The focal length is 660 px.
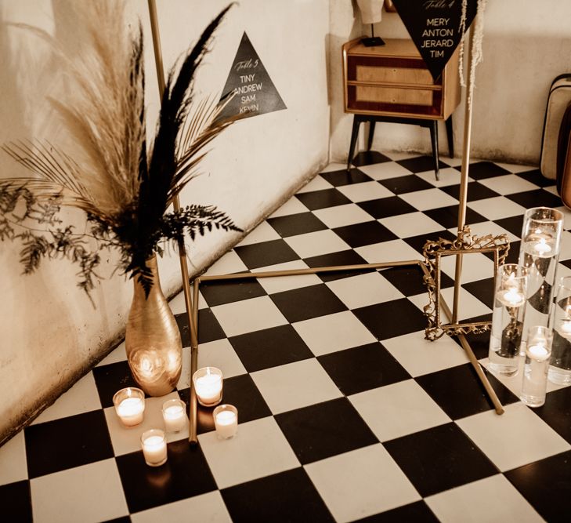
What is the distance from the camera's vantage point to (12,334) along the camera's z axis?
7.24 ft

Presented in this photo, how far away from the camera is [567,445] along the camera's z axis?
213 cm

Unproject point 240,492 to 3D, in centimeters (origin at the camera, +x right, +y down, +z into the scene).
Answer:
(-14, 70, 200)

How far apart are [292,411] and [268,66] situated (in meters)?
1.96

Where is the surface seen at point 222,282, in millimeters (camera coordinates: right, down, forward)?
(-299, 101, 3154)

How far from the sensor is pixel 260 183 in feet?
12.1

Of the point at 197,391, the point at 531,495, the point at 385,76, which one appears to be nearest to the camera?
the point at 531,495

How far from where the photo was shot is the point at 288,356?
262cm

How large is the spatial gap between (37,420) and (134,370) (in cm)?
39

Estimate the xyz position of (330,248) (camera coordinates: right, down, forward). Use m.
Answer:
(0.23, -0.06, 3.42)

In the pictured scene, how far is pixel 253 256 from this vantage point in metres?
3.40

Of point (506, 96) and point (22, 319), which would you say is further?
point (506, 96)

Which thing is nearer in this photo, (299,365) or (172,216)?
(172,216)

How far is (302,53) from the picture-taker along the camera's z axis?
12.7 feet

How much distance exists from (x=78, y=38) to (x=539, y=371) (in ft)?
6.39

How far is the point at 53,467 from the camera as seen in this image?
214 cm

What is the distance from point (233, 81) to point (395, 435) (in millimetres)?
1889

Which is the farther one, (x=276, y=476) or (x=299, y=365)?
(x=299, y=365)

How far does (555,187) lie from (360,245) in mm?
1451

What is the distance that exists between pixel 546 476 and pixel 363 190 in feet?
7.74

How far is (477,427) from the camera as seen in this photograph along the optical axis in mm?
2219

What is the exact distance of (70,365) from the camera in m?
2.52

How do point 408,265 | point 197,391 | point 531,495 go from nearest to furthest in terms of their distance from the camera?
1. point 531,495
2. point 197,391
3. point 408,265
